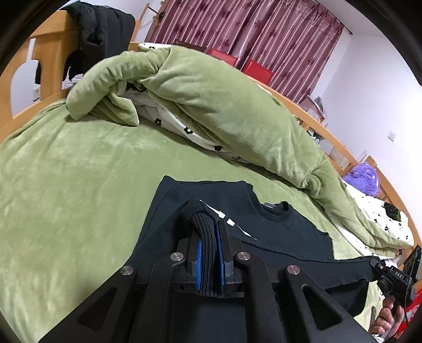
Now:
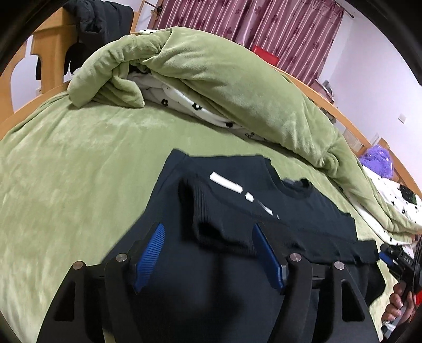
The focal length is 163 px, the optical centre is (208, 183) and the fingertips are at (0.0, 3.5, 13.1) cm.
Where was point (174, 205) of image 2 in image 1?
[168, 230]
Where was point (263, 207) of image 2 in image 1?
[242, 231]
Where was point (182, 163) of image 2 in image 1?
[173, 190]
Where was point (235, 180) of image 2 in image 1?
[218, 207]
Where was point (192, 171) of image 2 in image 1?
[182, 197]
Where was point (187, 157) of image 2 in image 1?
[178, 183]
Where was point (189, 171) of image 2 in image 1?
[179, 198]
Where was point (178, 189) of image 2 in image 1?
[169, 214]
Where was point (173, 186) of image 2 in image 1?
[166, 211]
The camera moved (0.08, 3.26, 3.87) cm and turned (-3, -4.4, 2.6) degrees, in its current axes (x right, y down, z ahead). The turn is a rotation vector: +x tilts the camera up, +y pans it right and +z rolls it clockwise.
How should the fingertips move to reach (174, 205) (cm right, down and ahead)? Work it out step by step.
Match in image 1: (168, 230)
Lens distortion: too large to triangulate
Depth ≈ 21.7 cm
Right of the camera = (x − centre x) × depth ÷ focal length = (174 − 208) × 21.7 ÷ 163 = -4.5 cm
Down from the camera = (y − centre y) × depth ÷ focal length = (205 − 183) × 21.7 ÷ 163 = 2.9 cm
From the fingertips = (right, down, depth) − fingertips = (-4.5, 2.9, 21.7) − (0.0, 3.5, 13.1) = (-4.5, -0.6, 8.6) cm
Between the fingers? no
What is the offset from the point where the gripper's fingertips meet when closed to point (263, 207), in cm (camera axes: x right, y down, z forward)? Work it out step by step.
Match in image 1: (242, 231)
Lens distortion: small
Without the rotation = (242, 231) rotated by (3, 4.4, -2.6) degrees = (257, 221)
Disparity in y = 221 − 207 = 14 px
Pixels from centre = 221 − 183 = 38 px
Depth = (focal length × move down − pixels from centre × move ahead) ÷ disparity = (163 × 3.26 − 38 × 3.87) ÷ 14 = (531.38 − 147.06) ÷ 14 = 384.32 ÷ 14 = 27.5 cm
Right of the camera ≈ 9.7 cm
Down from the camera ≈ 4.2 cm
From the fingertips = (right, down, depth) − fingertips = (9.7, 4.2, 27.5) − (0.0, 3.5, 13.1) = (9.7, 0.7, 14.4) cm
Between the fingers? no
